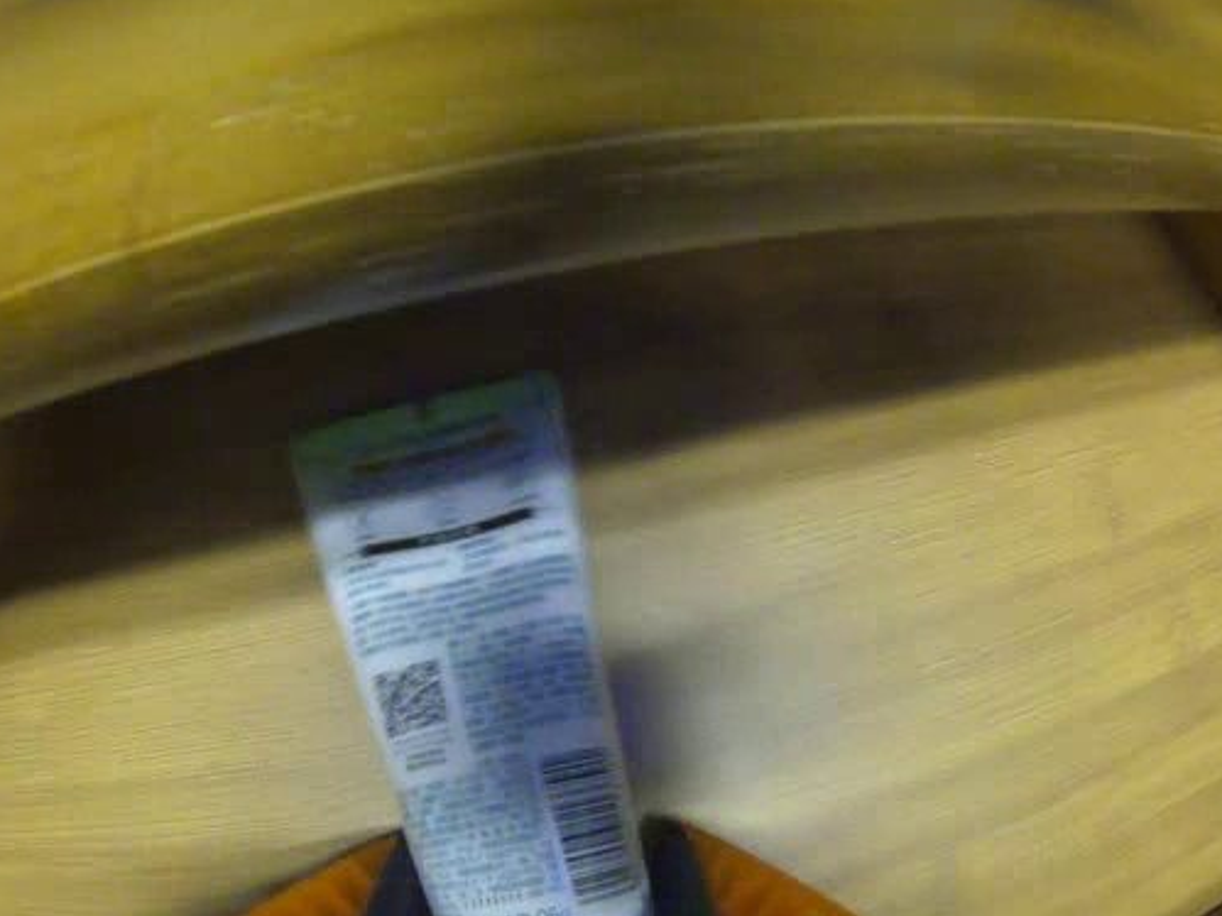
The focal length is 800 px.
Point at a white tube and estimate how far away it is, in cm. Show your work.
Pixel: (442, 498)
Opposite edges: (387, 763), (610, 715)
Size in pixels = sqrt((610 - 387)**2 + (763 - 715)**2) = 228 px
Real size ~ 3.5 cm
Depth = focal length * real size / size in pixels = 800 * 3.5 / 228 = 12.3 cm
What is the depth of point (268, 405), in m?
0.139
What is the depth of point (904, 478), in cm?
14.2
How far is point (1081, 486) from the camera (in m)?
0.142
